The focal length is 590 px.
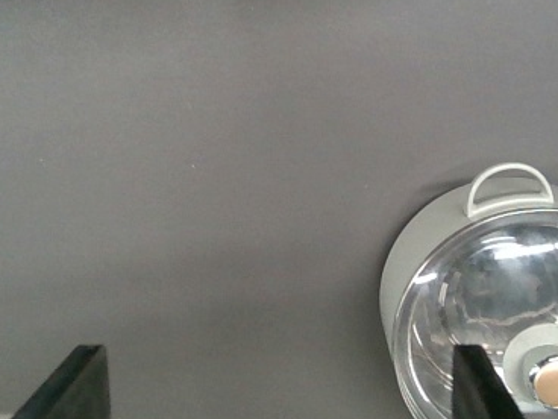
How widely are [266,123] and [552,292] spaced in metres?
0.338

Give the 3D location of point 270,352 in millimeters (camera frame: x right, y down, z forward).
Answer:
(-8, 157, 663)

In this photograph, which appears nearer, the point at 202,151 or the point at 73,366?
the point at 73,366

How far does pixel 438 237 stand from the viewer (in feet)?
1.613

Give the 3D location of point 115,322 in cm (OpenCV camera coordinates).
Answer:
(-18.0, 12.4, 67.4)

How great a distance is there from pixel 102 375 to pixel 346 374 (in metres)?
0.534

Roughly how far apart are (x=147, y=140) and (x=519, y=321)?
0.428 m

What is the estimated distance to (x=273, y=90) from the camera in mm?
595

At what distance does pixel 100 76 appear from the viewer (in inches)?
24.01

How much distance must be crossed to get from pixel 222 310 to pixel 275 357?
79 mm

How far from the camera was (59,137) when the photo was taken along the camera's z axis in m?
0.630

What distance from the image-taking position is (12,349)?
69.5 centimetres

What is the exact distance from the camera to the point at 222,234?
637 mm

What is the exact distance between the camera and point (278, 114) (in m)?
0.600

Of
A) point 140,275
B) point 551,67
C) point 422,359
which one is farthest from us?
point 140,275

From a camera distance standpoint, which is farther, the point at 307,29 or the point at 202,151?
the point at 202,151

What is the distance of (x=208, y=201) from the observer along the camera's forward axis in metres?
0.630

